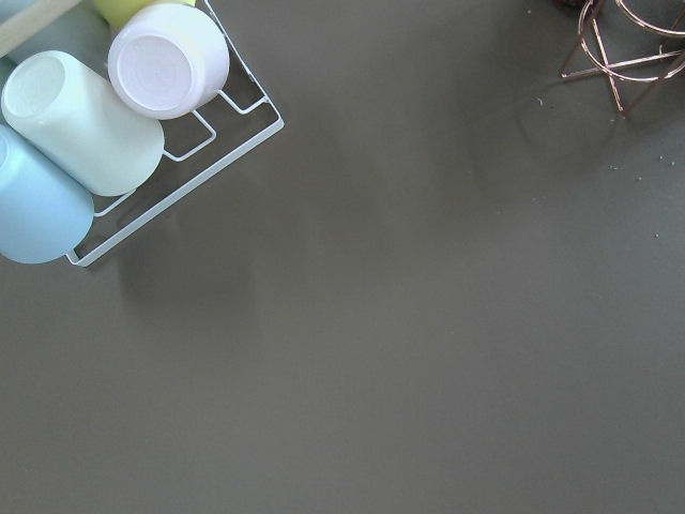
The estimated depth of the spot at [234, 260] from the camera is 17.3 in.
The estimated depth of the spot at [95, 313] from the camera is 17.6 in.
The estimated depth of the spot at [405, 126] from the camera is 17.3 in.
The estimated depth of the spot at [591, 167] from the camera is 16.4 in.
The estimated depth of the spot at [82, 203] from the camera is 14.2 in.
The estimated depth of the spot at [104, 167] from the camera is 13.4 in.
